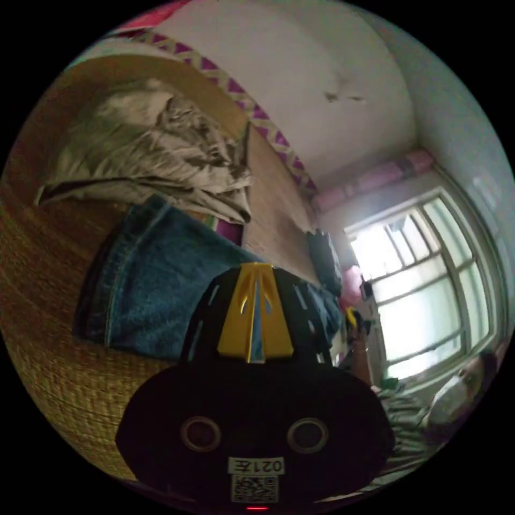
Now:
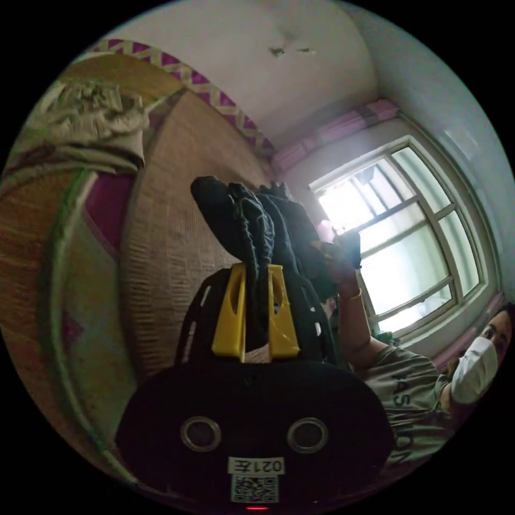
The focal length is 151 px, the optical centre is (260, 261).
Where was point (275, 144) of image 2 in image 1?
[318, 185]
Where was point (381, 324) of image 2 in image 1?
[390, 370]
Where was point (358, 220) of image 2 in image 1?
[386, 268]
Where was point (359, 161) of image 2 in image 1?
[393, 210]
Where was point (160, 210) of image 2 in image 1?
[258, 259]
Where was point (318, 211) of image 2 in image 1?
[349, 255]
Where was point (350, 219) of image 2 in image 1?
[378, 266]
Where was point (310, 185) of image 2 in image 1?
[345, 229]
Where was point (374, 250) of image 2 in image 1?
[397, 298]
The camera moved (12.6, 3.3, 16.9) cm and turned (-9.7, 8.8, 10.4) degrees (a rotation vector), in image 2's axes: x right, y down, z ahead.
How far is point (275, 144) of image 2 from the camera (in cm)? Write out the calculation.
Same point in image 1: (318, 185)
Lens distortion: too large to triangulate
Estimated depth ≈ 177.9 cm
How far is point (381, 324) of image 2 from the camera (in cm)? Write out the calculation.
Same point in image 1: (390, 370)
Lens distortion: too large to triangulate
Estimated depth ≈ 137.5 cm
